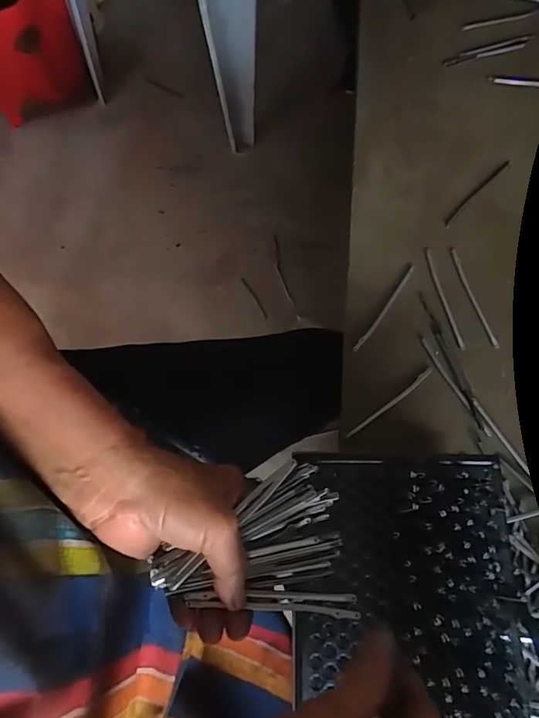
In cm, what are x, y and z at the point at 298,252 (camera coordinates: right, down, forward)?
(6.2, -22.9, 104.4)

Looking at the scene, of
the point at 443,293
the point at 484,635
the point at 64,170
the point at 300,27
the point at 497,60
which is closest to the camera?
the point at 484,635

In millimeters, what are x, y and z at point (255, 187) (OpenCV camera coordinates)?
(-32, -386, 1089)

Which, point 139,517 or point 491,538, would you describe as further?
point 491,538

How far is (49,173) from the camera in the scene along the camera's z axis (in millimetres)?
1010

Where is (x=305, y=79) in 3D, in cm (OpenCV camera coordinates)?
(8.4, -65.8, 113.8)

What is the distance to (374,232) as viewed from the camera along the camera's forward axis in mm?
493

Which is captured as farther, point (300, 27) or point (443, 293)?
point (300, 27)

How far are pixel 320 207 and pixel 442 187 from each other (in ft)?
1.875

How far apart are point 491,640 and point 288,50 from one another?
1273mm

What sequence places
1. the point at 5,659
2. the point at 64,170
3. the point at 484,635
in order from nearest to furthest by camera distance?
the point at 5,659 → the point at 484,635 → the point at 64,170

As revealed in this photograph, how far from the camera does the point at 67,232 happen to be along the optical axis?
1021mm

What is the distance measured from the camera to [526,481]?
0.428 meters

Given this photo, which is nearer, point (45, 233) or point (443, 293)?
point (443, 293)

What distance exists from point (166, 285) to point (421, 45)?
0.620 m

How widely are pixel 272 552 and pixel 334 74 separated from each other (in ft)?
3.628

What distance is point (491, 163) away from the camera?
1.721 ft

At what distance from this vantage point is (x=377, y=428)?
443 mm

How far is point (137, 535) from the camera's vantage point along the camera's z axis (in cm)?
28.1

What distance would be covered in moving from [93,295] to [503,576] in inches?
36.54

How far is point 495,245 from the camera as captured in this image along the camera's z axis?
1.622ft

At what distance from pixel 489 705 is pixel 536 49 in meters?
0.651

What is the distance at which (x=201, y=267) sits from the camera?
3.394 ft
